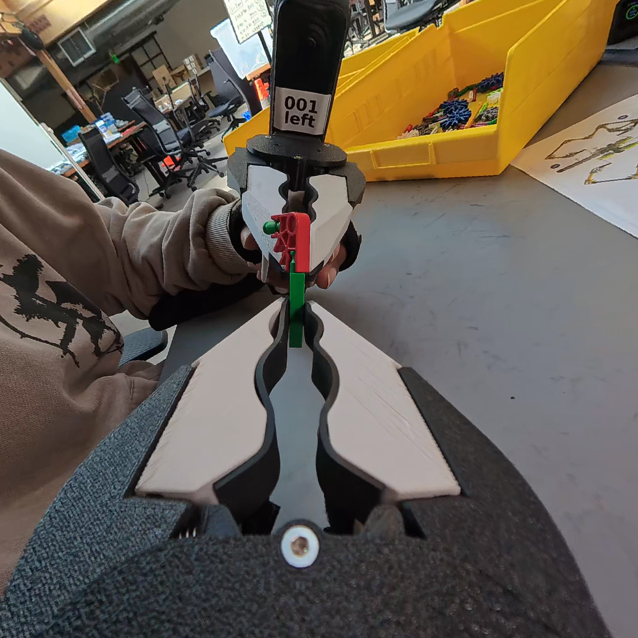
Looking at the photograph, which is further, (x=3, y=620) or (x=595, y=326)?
(x=595, y=326)

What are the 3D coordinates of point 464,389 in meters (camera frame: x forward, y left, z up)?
(0.197, -0.085, -0.043)

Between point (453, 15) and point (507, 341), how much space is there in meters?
0.55

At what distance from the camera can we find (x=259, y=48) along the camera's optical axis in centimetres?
244.4

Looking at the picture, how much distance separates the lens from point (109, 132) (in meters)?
3.70

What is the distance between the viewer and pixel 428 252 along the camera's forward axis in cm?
30.4

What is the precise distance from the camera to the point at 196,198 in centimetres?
34.4

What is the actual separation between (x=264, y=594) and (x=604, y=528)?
15.6cm

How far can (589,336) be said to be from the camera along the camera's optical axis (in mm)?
193

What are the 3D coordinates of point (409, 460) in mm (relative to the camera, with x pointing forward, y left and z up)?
(70, -19, -31)

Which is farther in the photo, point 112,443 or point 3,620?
point 112,443

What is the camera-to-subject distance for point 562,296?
0.22m

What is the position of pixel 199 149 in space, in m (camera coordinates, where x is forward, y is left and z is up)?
(4.813, 1.758, 2.429)

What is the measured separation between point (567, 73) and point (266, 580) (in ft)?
1.69

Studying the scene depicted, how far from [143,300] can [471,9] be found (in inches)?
23.60

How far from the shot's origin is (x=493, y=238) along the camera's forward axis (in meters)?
0.28

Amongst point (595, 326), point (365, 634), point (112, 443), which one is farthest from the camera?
point (595, 326)

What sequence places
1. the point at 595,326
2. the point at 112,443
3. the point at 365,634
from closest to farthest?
the point at 365,634 → the point at 112,443 → the point at 595,326

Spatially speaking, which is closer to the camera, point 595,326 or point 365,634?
point 365,634

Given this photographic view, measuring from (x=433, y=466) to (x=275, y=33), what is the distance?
250 millimetres

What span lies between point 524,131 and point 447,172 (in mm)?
74

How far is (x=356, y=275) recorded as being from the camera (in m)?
0.32

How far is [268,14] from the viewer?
1829mm
